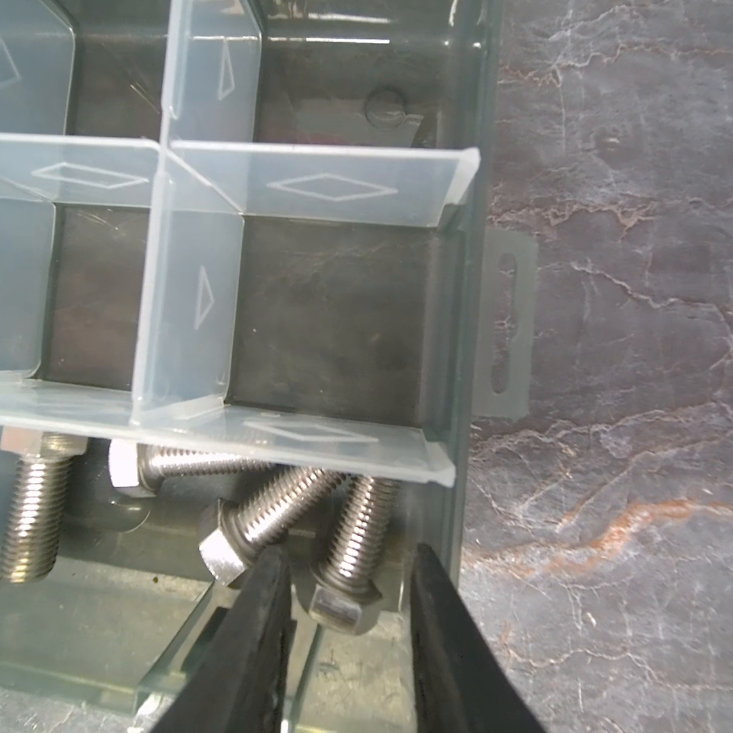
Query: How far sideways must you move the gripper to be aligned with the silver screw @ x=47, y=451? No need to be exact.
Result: left: 0.09 m
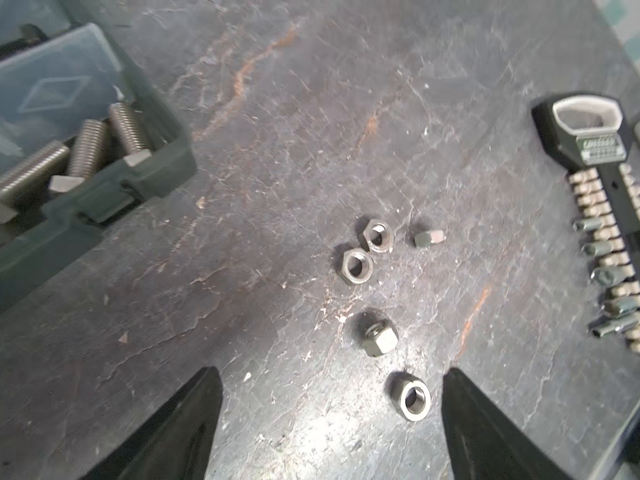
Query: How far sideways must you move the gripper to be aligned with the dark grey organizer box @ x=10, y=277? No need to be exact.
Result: left: 0.15 m
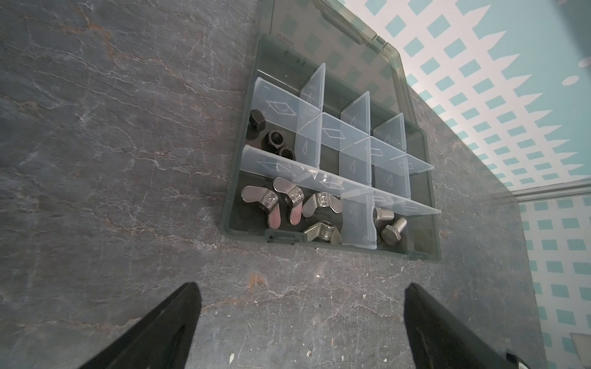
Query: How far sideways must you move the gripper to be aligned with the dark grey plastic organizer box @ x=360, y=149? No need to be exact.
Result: right: 0.08 m
